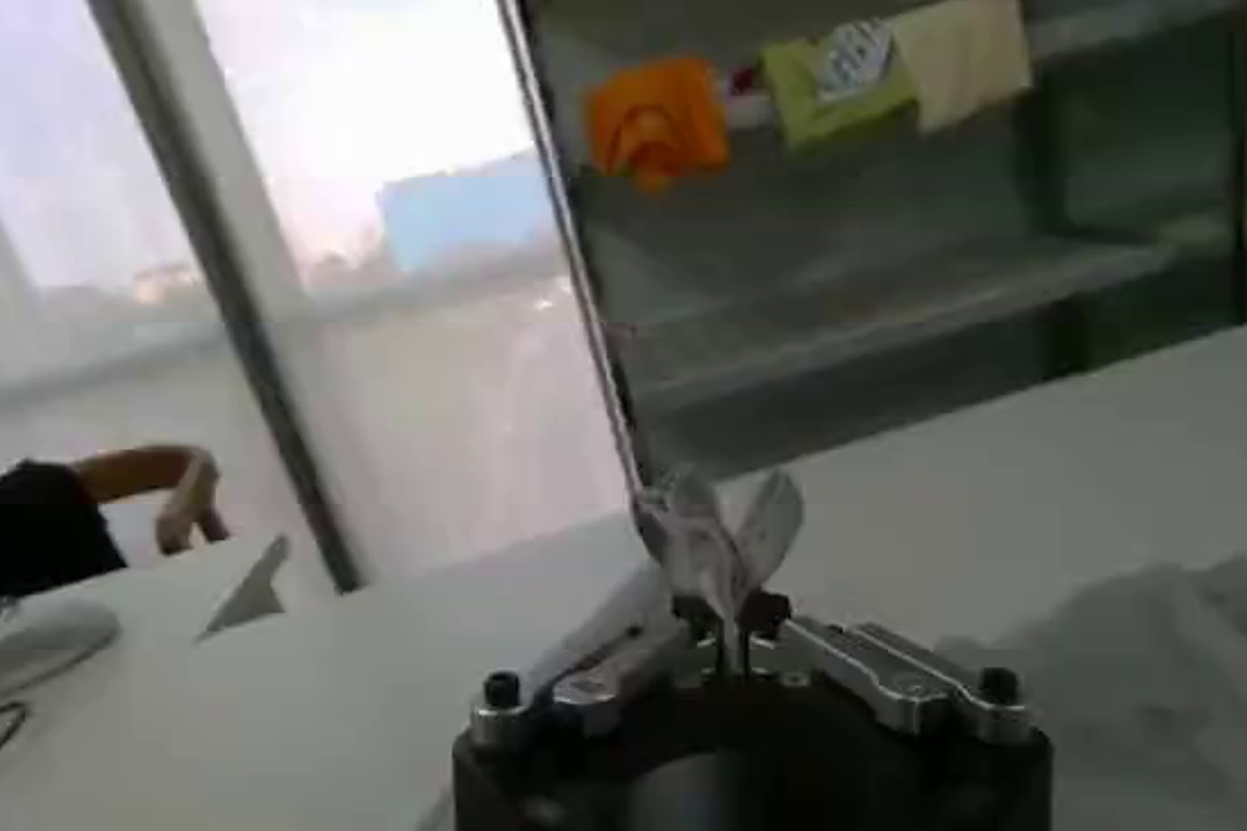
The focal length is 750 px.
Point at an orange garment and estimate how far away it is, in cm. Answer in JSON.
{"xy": [657, 116], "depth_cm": 99.4}
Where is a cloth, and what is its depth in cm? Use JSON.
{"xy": [1220, 718], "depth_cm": 27.1}
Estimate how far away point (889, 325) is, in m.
1.145
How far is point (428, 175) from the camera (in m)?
1.517
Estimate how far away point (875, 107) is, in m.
1.040
